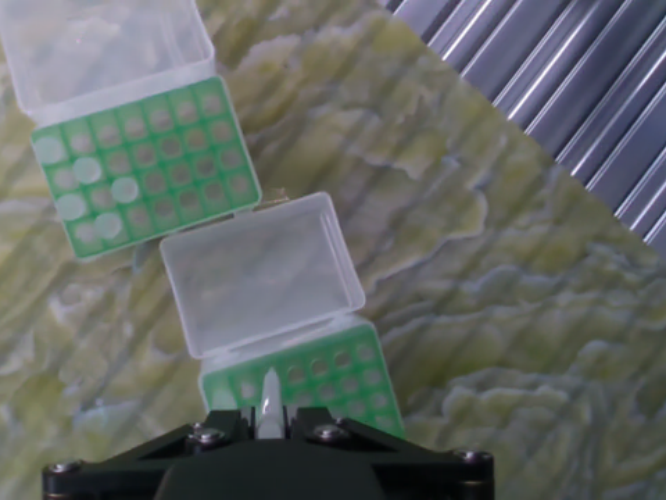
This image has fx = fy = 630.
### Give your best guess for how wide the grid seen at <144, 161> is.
Probably around 82 millimetres.

